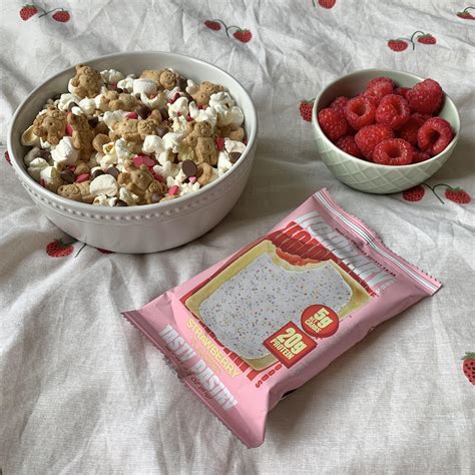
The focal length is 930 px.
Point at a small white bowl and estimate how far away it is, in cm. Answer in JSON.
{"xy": [148, 215], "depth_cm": 53.3}
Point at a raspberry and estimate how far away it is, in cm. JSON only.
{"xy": [393, 152], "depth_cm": 58.9}
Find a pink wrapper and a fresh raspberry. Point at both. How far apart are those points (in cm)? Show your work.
Pink wrapper: at (280, 313), depth ≈ 52.3 cm
Fresh raspberry: at (434, 135), depth ≈ 60.0 cm
Difference across the image ≈ 15.0 cm
Depth difference = 60.0 - 52.3 = 7.7 cm
Distance = √(difference across the image² + depth difference²) = √(15.0² + 7.7²) = 16.9 cm
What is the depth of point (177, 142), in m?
0.560
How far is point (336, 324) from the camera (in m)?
0.517
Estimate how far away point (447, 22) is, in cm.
71.9
